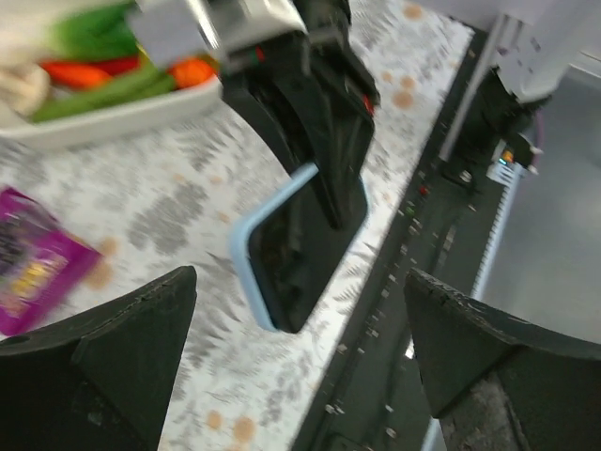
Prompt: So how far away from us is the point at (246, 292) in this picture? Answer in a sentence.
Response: Measured from the camera, the point at (246, 292) is 204 millimeters away.

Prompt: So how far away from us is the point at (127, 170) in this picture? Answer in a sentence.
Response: Measured from the camera, the point at (127, 170) is 556 millimeters away.

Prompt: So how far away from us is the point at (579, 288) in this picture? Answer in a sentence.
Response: Measured from the camera, the point at (579, 288) is 547 millimeters away.

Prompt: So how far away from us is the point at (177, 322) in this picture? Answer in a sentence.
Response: Measured from the camera, the point at (177, 322) is 127 millimeters away.

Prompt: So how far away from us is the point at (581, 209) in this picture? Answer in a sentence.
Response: Measured from the camera, the point at (581, 209) is 593 millimeters away.

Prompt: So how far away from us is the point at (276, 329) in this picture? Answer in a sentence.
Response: Measured from the camera, the point at (276, 329) is 208 millimeters away.

